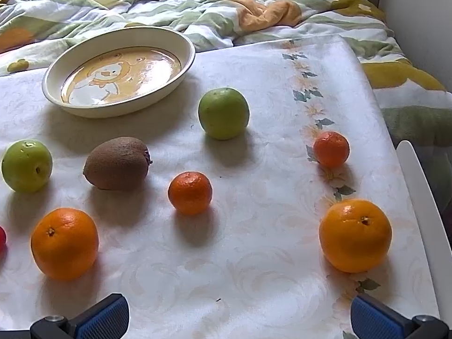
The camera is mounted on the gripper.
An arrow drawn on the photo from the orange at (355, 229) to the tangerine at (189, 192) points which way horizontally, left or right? left
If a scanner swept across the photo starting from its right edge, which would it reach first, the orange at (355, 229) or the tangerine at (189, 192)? the orange
